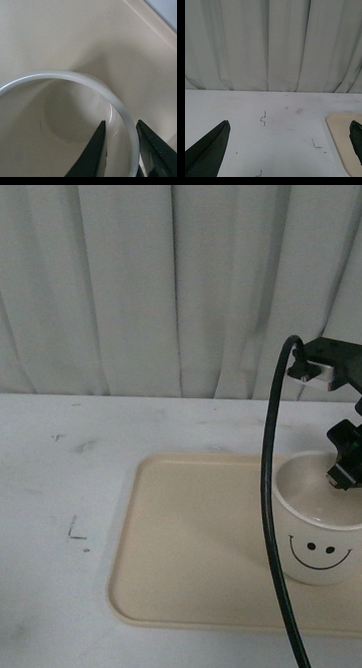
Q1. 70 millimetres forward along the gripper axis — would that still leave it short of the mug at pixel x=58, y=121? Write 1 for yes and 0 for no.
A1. 0

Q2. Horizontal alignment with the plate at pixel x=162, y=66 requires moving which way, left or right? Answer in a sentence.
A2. Compared with the jaws, the plate at pixel x=162, y=66 is off to the right.

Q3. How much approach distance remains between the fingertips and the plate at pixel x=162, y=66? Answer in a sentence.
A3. The forward distance from the fingertips along the approach axis to the plate at pixel x=162, y=66 is 80 millimetres.

